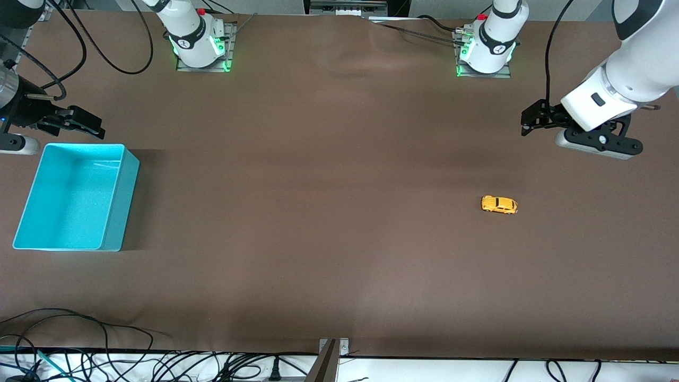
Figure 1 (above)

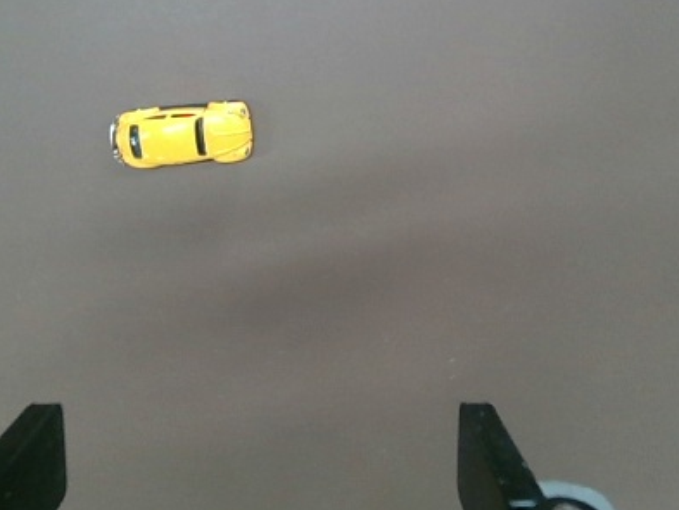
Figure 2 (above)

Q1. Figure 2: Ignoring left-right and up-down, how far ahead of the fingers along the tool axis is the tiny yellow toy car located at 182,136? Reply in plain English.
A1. Measured along the approach axis, the fingertips are short of the tiny yellow toy car located at 182,136 by 347 mm.

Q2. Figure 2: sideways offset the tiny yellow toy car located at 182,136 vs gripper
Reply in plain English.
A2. The left-right offset of the tiny yellow toy car located at 182,136 with respect to the end effector is 84 mm to the left.

